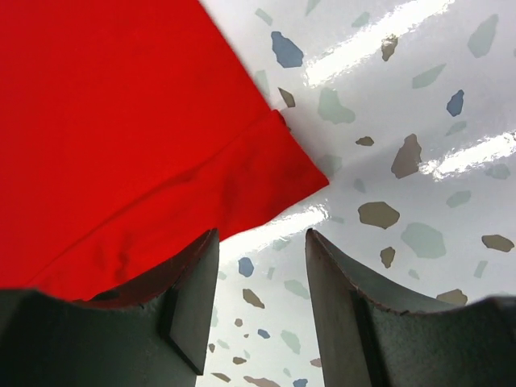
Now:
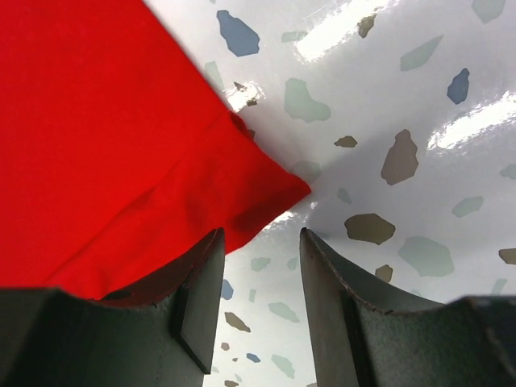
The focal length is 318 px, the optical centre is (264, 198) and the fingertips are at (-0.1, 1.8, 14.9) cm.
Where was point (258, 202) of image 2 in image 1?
[286, 187]
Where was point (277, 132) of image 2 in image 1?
[310, 130]
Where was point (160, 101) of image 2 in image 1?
[213, 99]
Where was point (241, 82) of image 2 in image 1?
[284, 88]
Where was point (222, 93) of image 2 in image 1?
[268, 95]
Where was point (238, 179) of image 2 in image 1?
[272, 167]
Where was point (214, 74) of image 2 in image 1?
[262, 80]
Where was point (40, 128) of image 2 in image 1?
[99, 115]
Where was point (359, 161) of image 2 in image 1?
[374, 158]
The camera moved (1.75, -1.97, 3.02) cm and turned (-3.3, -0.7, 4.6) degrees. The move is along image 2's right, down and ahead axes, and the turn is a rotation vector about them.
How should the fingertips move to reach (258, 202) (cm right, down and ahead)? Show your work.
Same point in image 1: (286, 187)
Lens distortion: small
With the camera's turn undone = (286, 187) rotated by (3.3, 0.7, -4.6) degrees = (288, 167)
Disparity in y = 167 - 202 = -35 px
Pixels from centre = 167 - 198 = -31 px
Depth = (focal length * move down - pixels from centre * move ahead) / disparity = (318 * (-1.97) - (-31) * 3.02) / (-35) = (-626.46 - (-93.62)) / (-35) = -532.84 / (-35) = 15.2 cm
Right of the camera = (x - centre x) * depth / focal length = (258 - 264) * 15.2 / 318 = -0.3 cm
Down from the camera = (y - centre y) * depth / focal length = (202 - 198) * 15.2 / 318 = 0.2 cm
Offset = (right, down, depth) - fingertips = (-0.3, 0.2, 15.2) - (-0.1, 1.8, 14.9) = (-0.2, -1.6, 0.3) cm
Between the fingers? maybe
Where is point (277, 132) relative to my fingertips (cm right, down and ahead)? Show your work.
Same point in image 1: (310, 130)
Lens distortion: small
With the camera's turn undone = (310, 130) rotated by (3.3, 0.7, -4.6) degrees = (308, 107)
Disparity in x = 308 - 277 = 31 px
Pixels from centre = 308 - 264 = 44 px
Depth = (focal length * move right - pixels from centre * move ahead) / disparity = (318 * 1.75 - 44 * 3.02) / 31 = (556.5 - 132.88) / 31 = 423.62 / 31 = 13.7 cm
Right of the camera = (x - centre x) * depth / focal length = (277 - 264) * 13.7 / 318 = 0.6 cm
Down from the camera = (y - centre y) * depth / focal length = (132 - 198) * 13.7 / 318 = -2.8 cm
Offset = (right, down, depth) - fingertips = (0.6, -2.8, 13.7) - (-0.1, 1.8, 14.9) = (0.7, -4.6, -1.2) cm
Between the fingers? no
